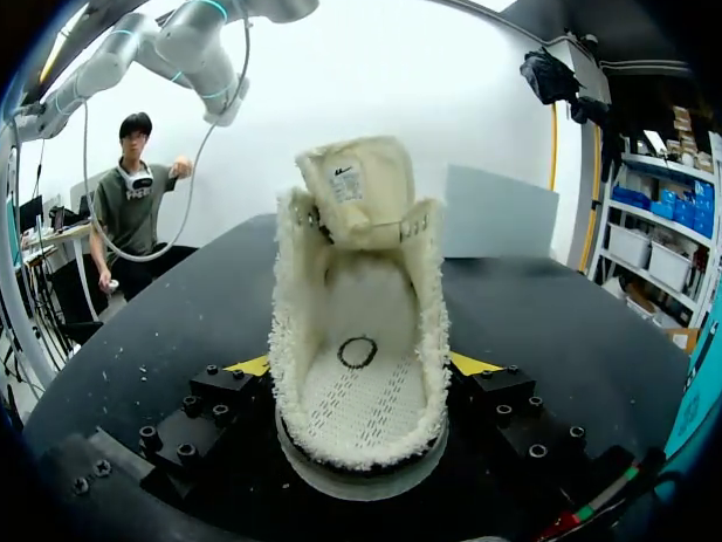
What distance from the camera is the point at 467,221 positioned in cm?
34.8

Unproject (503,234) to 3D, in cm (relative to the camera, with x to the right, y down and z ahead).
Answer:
(24.3, -6.1, 36.9)

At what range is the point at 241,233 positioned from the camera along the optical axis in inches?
18.17

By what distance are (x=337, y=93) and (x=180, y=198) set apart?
1.085 m

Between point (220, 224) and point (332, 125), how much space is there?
2.748 ft

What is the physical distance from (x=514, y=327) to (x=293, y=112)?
126.4cm

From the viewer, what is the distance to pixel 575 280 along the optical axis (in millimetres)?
301

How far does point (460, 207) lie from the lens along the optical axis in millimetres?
337

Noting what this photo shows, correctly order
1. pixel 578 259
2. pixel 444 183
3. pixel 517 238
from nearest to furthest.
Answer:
pixel 444 183, pixel 517 238, pixel 578 259

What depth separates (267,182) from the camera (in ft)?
3.824

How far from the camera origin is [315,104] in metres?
0.996

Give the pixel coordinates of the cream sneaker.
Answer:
(358, 329)

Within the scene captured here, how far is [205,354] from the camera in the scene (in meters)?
0.139

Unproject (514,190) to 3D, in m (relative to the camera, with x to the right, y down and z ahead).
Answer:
(0.255, -0.134, 0.340)

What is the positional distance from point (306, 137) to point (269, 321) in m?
1.141

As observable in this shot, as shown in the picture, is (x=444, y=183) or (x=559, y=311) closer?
(x=559, y=311)

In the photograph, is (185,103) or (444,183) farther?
(185,103)

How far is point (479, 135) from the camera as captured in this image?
3.370ft
